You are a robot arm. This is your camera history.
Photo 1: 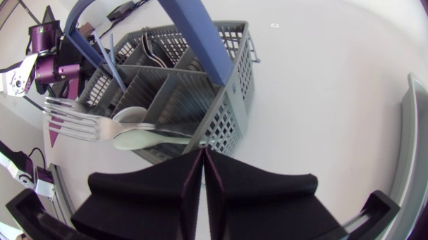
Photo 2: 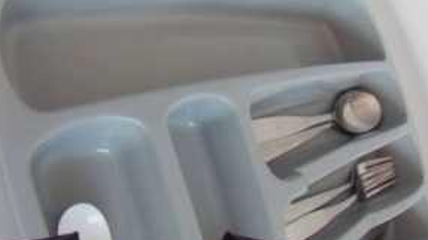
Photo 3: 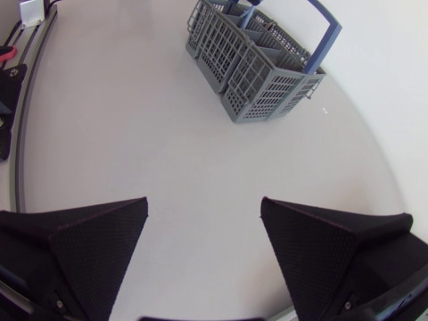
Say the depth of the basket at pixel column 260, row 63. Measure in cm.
Roughly 23.3 centimeters from the viewpoint.

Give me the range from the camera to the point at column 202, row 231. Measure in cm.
Maybe 21.7 centimeters.

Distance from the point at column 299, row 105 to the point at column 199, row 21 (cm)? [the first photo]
The distance is about 18.5 centimeters.

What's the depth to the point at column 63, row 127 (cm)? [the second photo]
Close to 13.6 centimeters.

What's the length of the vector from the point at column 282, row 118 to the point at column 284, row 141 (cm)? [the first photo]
I get 3.2 centimeters.

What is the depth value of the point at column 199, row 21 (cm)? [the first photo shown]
It's roughly 7.9 centimeters from the lens.

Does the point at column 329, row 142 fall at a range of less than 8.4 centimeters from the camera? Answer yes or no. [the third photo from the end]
no

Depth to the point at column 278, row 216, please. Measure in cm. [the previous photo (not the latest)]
Roughly 17.7 centimeters.

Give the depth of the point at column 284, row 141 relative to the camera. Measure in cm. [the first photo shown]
Its depth is about 19.3 centimeters.

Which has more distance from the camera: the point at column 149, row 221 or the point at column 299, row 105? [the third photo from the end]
the point at column 299, row 105

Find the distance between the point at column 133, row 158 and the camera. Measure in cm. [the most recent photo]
The camera is 22.6 centimeters from the point at column 133, row 158.

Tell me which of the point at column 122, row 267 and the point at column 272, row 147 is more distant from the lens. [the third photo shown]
The point at column 272, row 147 is deeper.

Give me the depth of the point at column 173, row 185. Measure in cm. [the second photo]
Estimated at 15.3 centimeters.

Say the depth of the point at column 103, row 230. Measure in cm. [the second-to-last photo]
Somewhere near 15.2 centimeters.

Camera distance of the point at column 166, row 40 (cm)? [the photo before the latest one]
Depth: 23.0 centimeters.

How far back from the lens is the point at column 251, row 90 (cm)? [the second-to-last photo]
Depth: 19.3 centimeters.

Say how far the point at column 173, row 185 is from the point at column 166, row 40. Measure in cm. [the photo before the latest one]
The distance is about 11.5 centimeters.

